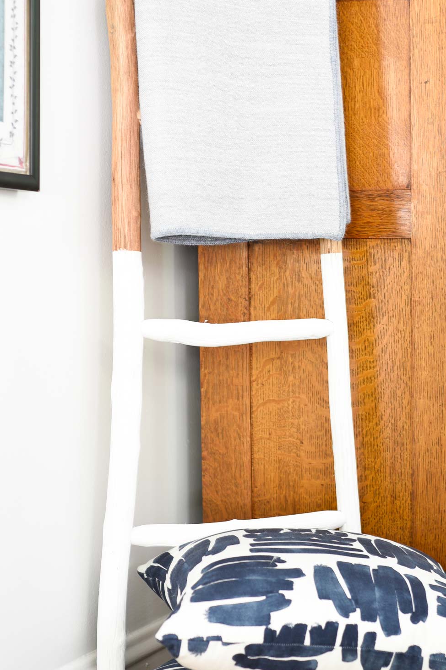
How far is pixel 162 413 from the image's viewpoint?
4.02ft

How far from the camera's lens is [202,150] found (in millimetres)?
1035

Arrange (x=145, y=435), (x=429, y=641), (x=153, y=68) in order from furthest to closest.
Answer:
(x=145, y=435)
(x=153, y=68)
(x=429, y=641)

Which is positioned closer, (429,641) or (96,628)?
(429,641)

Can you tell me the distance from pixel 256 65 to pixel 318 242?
0.30 m

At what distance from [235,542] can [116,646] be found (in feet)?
0.86

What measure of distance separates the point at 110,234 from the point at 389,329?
49 cm

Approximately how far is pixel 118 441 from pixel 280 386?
0.32 meters

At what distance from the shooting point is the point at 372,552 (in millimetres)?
893

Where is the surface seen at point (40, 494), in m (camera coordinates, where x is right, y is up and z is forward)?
(-0.26, -0.22, 0.98)

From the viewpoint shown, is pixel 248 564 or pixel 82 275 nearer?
pixel 248 564

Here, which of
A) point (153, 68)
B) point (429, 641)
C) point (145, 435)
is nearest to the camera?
point (429, 641)

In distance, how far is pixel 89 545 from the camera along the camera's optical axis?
42.0 inches

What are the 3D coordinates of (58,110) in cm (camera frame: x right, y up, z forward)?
(-24, 32, 101)

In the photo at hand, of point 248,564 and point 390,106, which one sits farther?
point 390,106

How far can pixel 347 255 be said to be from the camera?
3.90ft

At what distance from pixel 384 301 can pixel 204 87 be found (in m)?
0.45

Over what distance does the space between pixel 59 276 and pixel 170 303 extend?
10.8 inches

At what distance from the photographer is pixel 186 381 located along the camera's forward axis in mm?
1276

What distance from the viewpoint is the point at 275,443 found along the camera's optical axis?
1200mm

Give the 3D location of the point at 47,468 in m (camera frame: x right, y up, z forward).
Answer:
(-0.25, -0.19, 0.99)

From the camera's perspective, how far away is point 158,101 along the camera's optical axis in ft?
3.29

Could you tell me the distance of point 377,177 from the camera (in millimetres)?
1171
